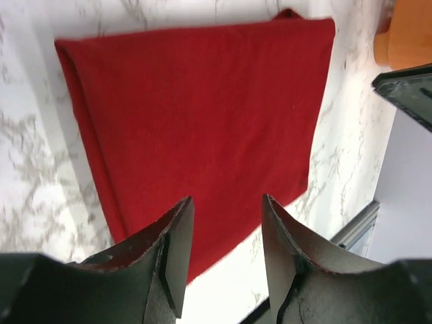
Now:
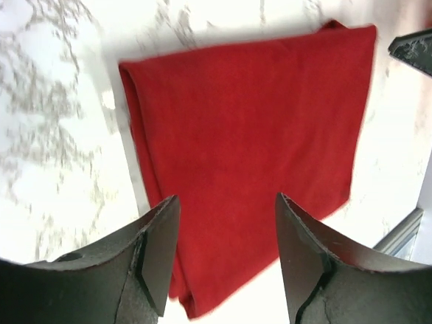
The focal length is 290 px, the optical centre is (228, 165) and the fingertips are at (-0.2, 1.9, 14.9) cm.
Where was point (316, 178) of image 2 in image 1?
[273, 168]
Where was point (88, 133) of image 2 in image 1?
[18, 102]
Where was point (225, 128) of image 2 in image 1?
[176, 113]
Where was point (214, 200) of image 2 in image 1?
[165, 184]
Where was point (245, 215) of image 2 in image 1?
[201, 203]
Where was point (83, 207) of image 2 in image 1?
[13, 183]
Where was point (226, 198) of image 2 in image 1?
[180, 184]
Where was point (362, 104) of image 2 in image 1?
[319, 96]
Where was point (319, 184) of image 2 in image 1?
[276, 174]
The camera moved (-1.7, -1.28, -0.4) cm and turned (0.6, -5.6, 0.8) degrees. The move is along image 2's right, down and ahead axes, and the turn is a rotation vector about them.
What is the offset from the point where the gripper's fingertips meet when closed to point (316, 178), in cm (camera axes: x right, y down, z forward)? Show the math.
Same point in image 1: (273, 168)
Lens distortion: too large to triangulate
Depth by eye ≈ 30.3 cm
Right of the camera = (x − centre x) × depth ÷ focal length = (316 − 228) × 30.3 ÷ 290 = 9.2 cm
Down from the camera = (y − centre y) × depth ÷ focal length = (178 − 165) × 30.3 ÷ 290 = 1.4 cm
Offset = (right, down, depth) − fingertips = (9.2, 1.4, 30.3) − (-0.2, 1.9, 14.9) = (9.4, -0.5, 15.4) cm
Between the fingers? no
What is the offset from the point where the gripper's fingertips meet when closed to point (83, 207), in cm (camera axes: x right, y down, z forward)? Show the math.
Same point in image 1: (13, 183)
Lens distortion: small
Without the rotation = (13, 183) rotated by (-0.6, 5.6, -0.8) degrees = (54, 187)
Shift in x = 54 − 83 = -29 px
Pixels from centre = 54 − 228 = -174 px
Depth = (focal length × move right − pixels from centre × move ahead) ÷ shift = (290 × (-1.7) − (-174) × (-0.4)) ÷ (-29) = (-493 − 69.6) ÷ (-29) = -562.6 ÷ (-29) = 19.4 cm
Right of the camera = (x − centre x) × depth ÷ focal length = (83 − 228) × 19.4 ÷ 290 = -9.7 cm
Down from the camera = (y − centre y) × depth ÷ focal length = (207 − 165) × 19.4 ÷ 290 = 2.8 cm
Offset = (right, down, depth) − fingertips = (-9.7, 2.8, 19.4) − (-0.2, 1.9, 14.9) = (-9.5, 0.9, 4.5) cm
Between the fingers? no
